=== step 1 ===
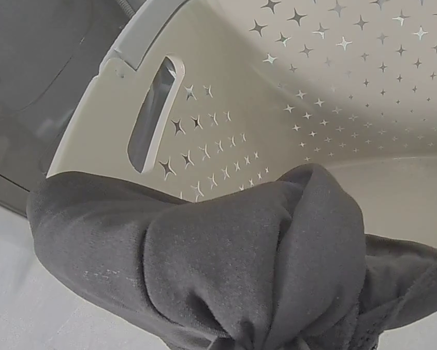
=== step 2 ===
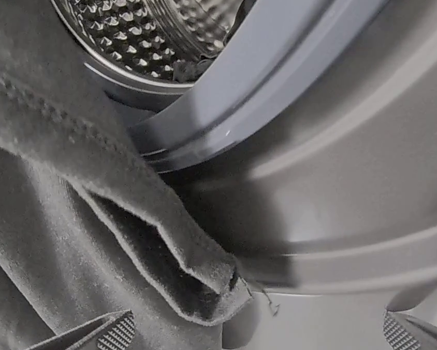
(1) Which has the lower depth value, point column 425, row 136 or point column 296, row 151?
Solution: point column 425, row 136
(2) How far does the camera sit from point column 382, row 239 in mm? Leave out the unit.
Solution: 77
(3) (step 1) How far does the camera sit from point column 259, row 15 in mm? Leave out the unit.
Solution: 232
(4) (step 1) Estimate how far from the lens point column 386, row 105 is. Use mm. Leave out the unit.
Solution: 288
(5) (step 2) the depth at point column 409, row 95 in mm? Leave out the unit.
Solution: 51
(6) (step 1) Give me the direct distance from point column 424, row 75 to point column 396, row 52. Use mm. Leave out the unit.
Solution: 49
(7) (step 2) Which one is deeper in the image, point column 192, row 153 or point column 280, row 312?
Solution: point column 280, row 312
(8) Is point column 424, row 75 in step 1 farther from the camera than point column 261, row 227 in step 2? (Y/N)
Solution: Y
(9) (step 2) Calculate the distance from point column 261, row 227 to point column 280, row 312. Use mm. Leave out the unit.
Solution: 69
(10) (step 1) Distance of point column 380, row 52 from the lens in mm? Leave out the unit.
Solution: 232
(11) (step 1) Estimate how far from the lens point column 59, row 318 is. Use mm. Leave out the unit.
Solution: 581
